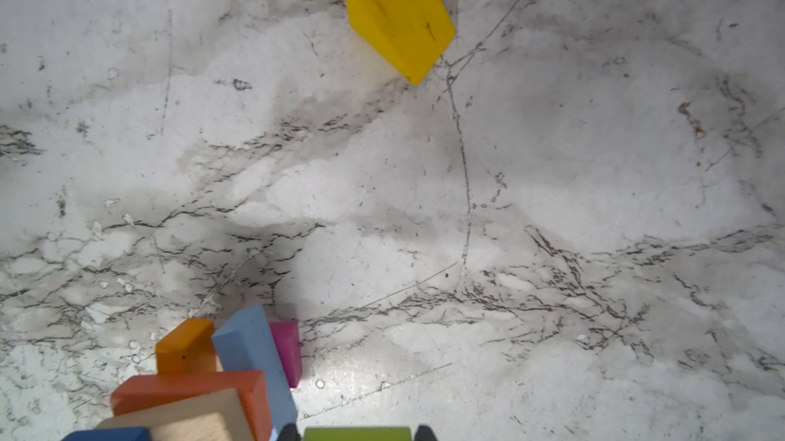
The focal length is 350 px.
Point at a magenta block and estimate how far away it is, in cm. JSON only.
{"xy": [287, 328], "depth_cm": 18.3}
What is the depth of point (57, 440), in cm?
21.5
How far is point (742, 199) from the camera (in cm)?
16.9
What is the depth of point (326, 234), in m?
0.182
